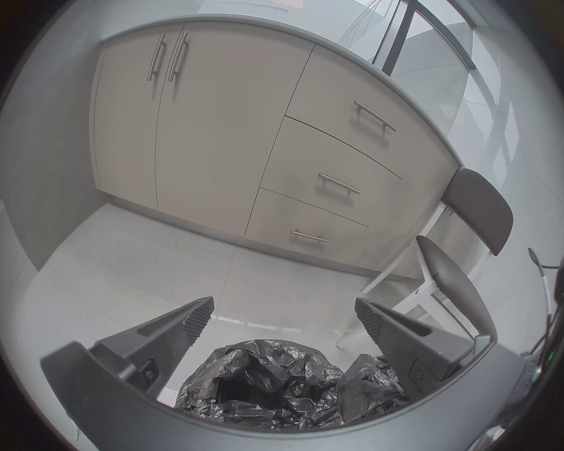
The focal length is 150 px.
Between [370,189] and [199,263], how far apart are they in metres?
0.686

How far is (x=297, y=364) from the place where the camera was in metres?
0.181

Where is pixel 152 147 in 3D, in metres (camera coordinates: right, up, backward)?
(-0.422, 0.258, -0.368)

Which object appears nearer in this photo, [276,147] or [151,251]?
[276,147]

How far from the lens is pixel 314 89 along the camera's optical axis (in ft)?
0.994

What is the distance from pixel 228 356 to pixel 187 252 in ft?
1.640

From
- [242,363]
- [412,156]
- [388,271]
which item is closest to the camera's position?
[242,363]

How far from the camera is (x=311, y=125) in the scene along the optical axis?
361 mm

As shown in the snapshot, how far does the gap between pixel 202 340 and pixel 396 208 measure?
814 millimetres

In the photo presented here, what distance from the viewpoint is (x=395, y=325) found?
0.163ft

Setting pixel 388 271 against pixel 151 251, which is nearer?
pixel 151 251

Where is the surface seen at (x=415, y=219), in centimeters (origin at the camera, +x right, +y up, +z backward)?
(59.4, 3.0, -54.5)

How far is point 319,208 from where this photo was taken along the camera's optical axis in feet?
1.699

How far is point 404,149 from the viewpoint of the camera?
14.94 inches

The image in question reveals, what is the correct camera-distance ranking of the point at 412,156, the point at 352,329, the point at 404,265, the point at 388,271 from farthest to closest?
1. the point at 404,265
2. the point at 388,271
3. the point at 352,329
4. the point at 412,156

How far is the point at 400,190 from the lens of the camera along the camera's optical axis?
1.533 ft

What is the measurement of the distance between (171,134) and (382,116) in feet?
2.062

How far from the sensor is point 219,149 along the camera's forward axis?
396mm

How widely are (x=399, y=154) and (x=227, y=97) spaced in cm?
53.8

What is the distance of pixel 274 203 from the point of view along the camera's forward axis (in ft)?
1.657

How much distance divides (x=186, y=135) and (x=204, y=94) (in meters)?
0.131

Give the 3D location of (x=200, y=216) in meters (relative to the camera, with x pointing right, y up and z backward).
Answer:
(-0.307, 0.038, -0.531)
